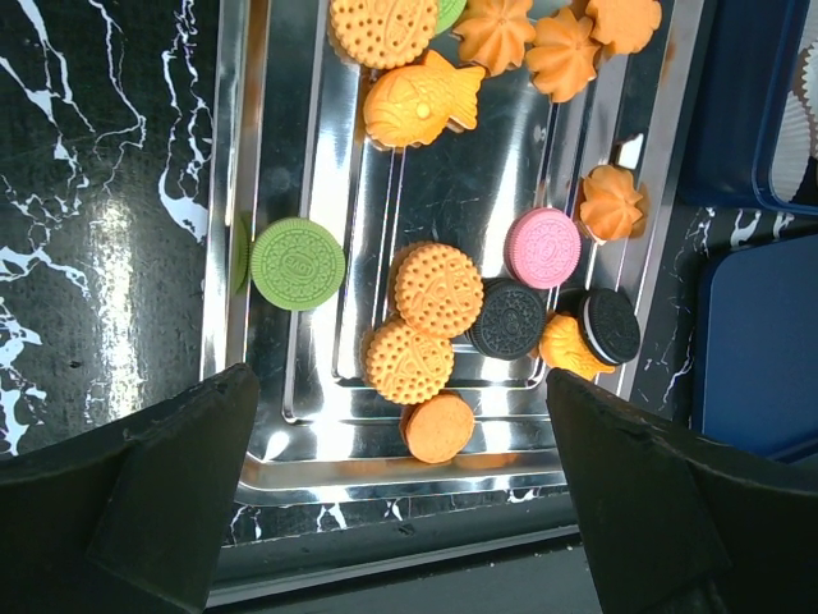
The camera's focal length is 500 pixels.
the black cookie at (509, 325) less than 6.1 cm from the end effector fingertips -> nope
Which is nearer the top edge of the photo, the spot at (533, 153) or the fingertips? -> The spot at (533, 153) is closer to the top edge than the fingertips.
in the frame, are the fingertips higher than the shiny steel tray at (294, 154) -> Nope.
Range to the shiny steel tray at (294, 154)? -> The shiny steel tray at (294, 154) lies at roughly 23.3 cm from the camera.
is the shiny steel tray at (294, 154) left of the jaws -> yep
